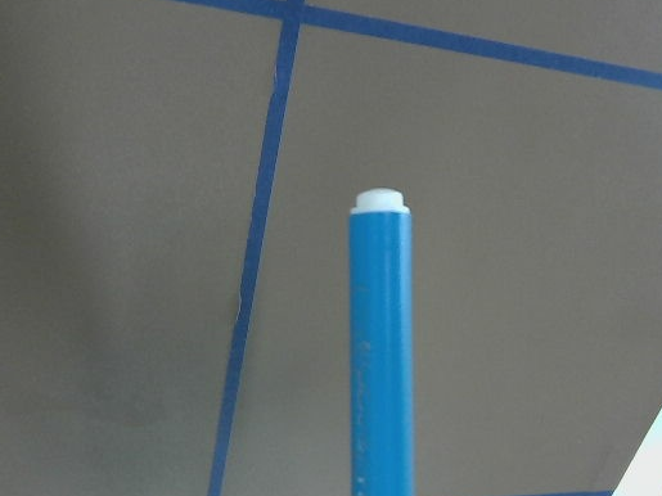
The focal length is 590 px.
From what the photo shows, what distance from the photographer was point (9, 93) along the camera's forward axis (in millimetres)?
310

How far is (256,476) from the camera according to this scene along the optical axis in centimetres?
48.7

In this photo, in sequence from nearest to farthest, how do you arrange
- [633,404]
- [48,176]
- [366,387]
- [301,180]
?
[366,387] → [48,176] → [301,180] → [633,404]

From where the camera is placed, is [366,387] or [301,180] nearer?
[366,387]

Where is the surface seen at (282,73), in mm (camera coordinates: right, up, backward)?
(-28, 99, -336)

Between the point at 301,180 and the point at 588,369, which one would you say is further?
the point at 588,369

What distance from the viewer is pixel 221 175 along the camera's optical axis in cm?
35.8

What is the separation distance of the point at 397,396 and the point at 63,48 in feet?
0.882

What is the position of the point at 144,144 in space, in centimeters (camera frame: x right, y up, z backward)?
(-10.7, 5.9, -33.9)

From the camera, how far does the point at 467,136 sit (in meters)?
0.382

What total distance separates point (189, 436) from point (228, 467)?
0.047 metres

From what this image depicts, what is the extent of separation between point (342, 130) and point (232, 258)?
4.32 inches

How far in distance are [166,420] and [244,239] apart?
0.158 metres

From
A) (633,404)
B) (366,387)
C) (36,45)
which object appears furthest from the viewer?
(633,404)

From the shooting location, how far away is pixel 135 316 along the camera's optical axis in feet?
1.285

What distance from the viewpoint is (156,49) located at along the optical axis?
31.5 cm

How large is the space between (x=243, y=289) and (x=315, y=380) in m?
0.102

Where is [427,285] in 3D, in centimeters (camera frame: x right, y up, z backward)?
(7.0, -2.8, -43.4)

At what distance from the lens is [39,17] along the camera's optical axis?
0.969ft

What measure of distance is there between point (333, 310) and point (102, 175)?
18.0 cm

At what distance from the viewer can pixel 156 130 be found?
0.336 meters

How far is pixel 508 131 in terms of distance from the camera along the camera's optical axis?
387mm
